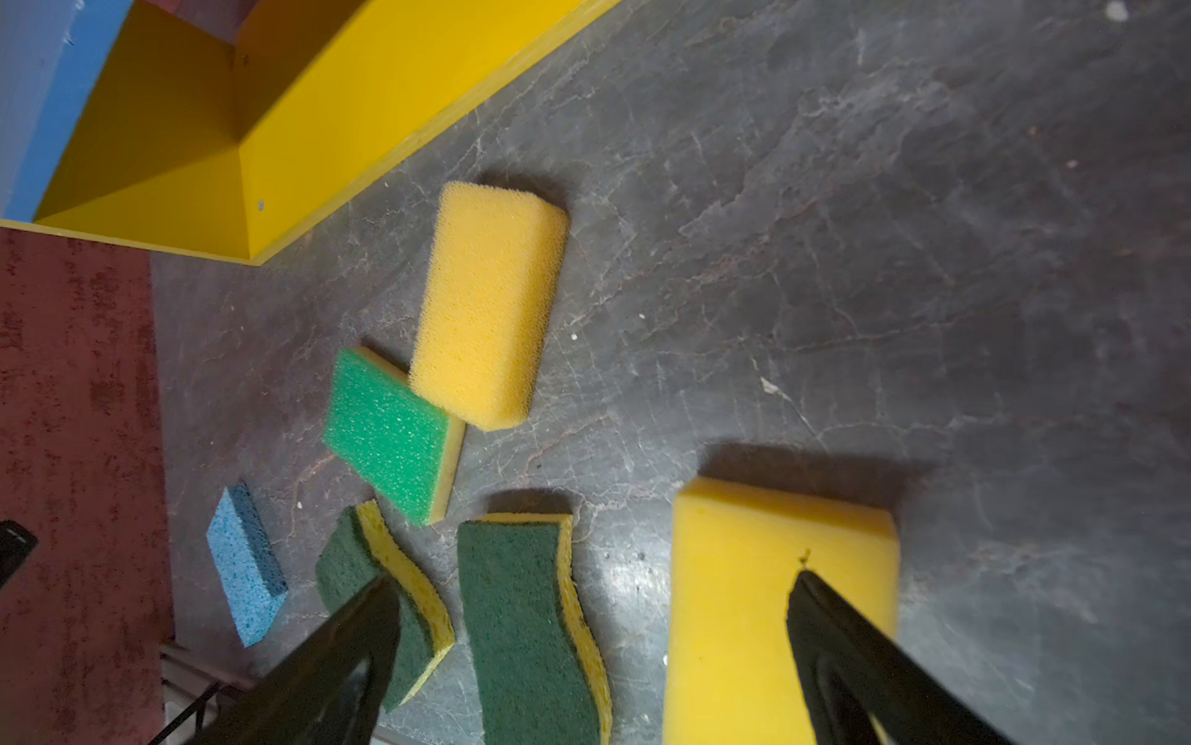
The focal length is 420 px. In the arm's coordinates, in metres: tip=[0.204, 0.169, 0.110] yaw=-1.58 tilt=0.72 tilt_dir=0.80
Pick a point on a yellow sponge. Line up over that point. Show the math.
Yellow sponge: at (741, 580)
Spot straight below the gripper: (693, 513)
Error right in the picture ~ 0.017 m
Error up in the picture ~ -0.019 m
Picture right, in the arm's axes = (cos(yaw), sin(yaw)) = (cos(-1.58), sin(-1.58)) = (-0.009, -1.000)
Picture up, in the arm's axes = (-sin(yaw), cos(yaw)) = (1.000, -0.009)
Move = error right * picture right + error up * picture up = 0.017 * (-0.009, -1.000) + (-0.019) * (1.000, -0.009) = (-0.019, -0.017) m
Goal = tip + move = (0.204, 0.169) + (-0.019, -0.017) = (0.185, 0.152) m
Distance to move = sqrt((-0.019)**2 + (-0.017)**2) = 0.025 m
Already lined up (within 0.02 m)? 0.025 >= 0.02, so no
